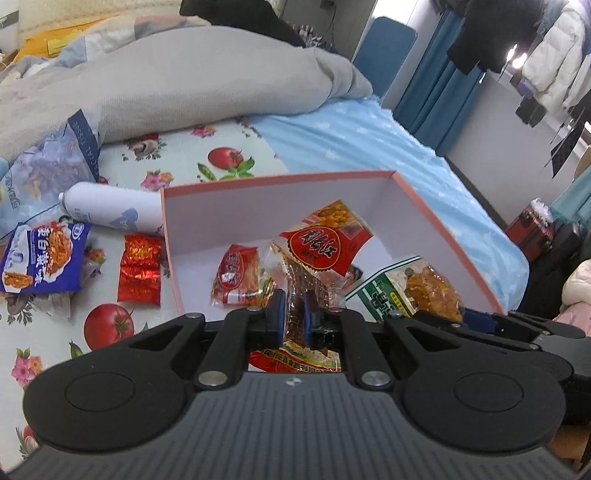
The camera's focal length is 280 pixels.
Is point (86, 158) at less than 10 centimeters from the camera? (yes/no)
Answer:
No.
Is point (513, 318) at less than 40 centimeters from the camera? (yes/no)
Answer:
Yes.
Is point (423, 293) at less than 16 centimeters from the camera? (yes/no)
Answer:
No.
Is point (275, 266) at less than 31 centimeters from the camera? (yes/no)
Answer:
Yes.
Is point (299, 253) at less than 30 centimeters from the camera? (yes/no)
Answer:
Yes.
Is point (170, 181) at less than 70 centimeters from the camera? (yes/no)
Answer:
Yes.
